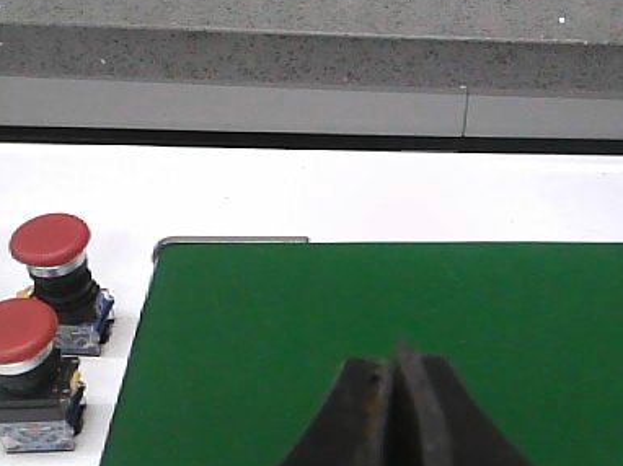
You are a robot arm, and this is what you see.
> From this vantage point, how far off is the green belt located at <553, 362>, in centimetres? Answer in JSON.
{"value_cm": 35.1}
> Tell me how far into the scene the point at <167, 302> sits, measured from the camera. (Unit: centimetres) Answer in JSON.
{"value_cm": 38.7}
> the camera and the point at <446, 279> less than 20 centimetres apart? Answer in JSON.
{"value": false}
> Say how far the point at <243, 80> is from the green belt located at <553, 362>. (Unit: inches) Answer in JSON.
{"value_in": 12.5}
